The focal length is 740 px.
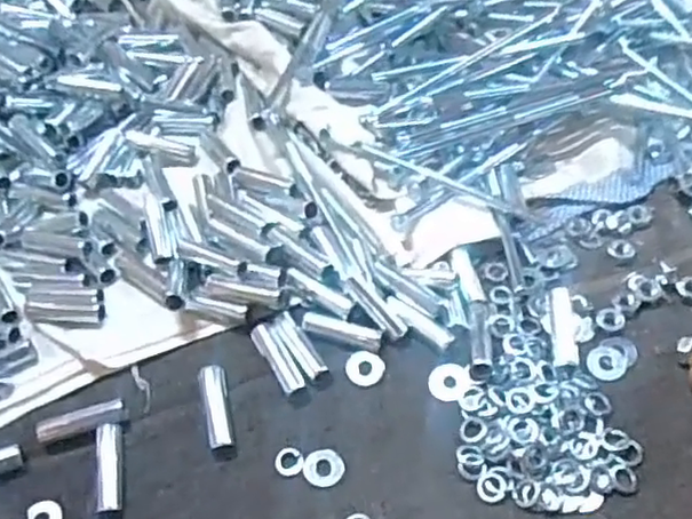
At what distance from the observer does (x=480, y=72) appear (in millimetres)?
495

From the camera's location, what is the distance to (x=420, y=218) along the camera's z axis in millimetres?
428

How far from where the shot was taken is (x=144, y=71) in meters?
0.53

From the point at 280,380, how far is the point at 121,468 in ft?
0.29

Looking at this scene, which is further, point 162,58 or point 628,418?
point 162,58

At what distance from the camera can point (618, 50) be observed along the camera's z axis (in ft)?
1.63

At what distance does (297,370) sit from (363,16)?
0.31 m

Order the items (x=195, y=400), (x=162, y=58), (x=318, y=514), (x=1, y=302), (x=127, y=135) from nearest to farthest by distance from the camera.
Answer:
(x=318, y=514)
(x=195, y=400)
(x=1, y=302)
(x=127, y=135)
(x=162, y=58)

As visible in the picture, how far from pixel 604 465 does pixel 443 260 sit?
0.450 feet

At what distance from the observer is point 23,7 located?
0.56m

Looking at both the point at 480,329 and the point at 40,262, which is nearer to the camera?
the point at 480,329

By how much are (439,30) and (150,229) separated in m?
0.25

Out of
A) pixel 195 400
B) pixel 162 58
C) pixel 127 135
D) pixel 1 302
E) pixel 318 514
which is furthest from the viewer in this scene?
pixel 162 58

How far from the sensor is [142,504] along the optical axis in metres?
0.35

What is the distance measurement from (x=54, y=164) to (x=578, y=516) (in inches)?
15.02

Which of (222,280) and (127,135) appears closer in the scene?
(222,280)

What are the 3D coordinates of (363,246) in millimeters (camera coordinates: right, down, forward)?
(10, -7, 419)

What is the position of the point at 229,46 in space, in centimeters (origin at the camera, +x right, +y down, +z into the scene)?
(-8.6, -15.7, 54.4)

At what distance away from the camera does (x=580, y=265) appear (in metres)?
0.41

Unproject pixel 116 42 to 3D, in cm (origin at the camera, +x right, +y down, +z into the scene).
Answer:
(-16.5, -15.5, 53.2)

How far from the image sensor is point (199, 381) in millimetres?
376

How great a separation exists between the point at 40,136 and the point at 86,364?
18.7cm

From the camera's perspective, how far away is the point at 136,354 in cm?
39.2
